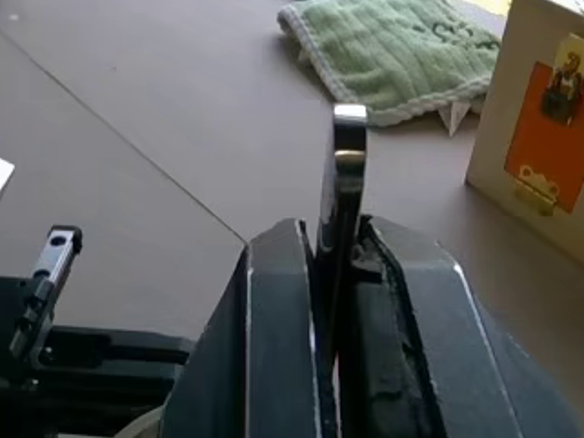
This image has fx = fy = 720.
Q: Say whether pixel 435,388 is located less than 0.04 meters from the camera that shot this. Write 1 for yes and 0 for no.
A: 0
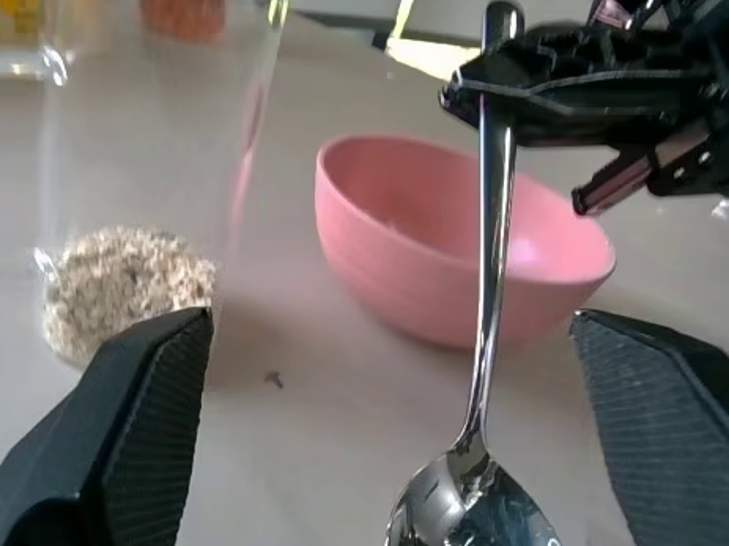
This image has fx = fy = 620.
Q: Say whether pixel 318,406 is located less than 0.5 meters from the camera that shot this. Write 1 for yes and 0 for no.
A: 1
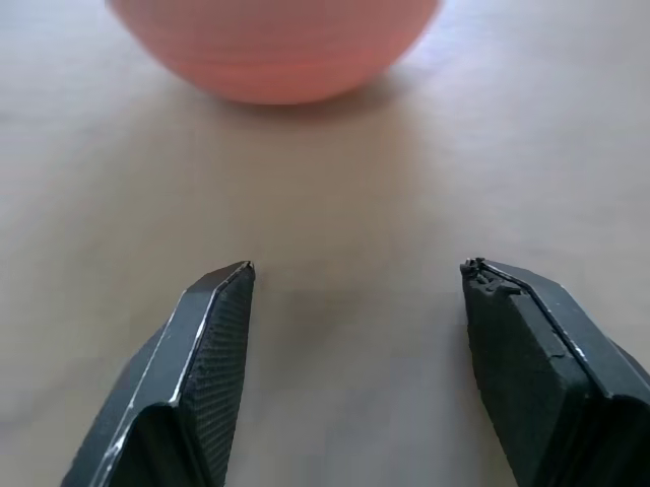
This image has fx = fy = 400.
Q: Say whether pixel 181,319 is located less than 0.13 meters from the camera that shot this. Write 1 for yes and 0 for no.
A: 1
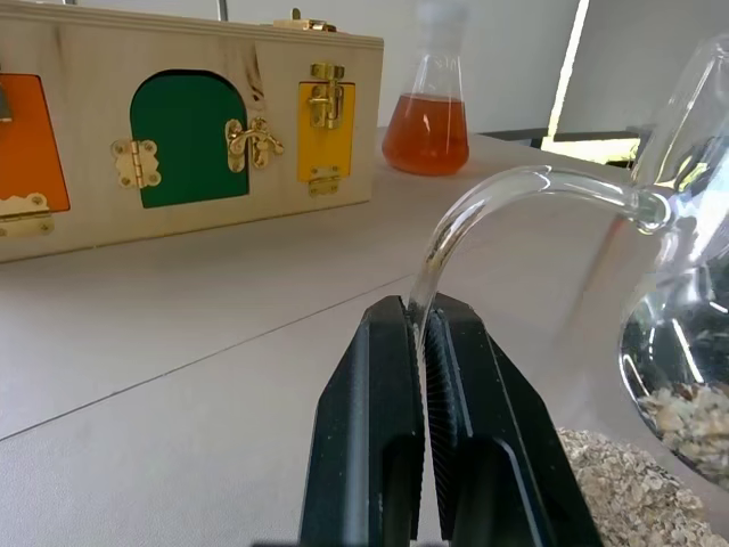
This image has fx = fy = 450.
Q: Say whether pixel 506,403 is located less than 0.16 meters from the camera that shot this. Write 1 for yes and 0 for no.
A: 1
